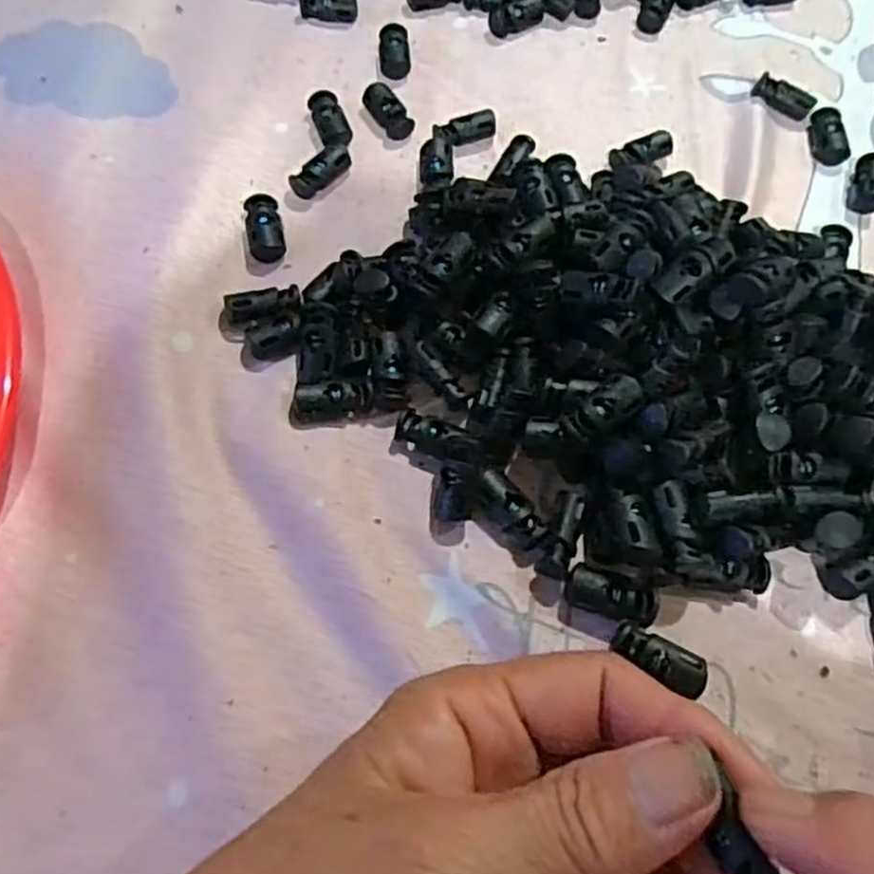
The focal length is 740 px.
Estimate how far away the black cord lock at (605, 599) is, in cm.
23.2
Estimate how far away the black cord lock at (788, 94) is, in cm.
34.2
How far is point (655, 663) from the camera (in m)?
0.221
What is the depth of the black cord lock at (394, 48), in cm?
34.6
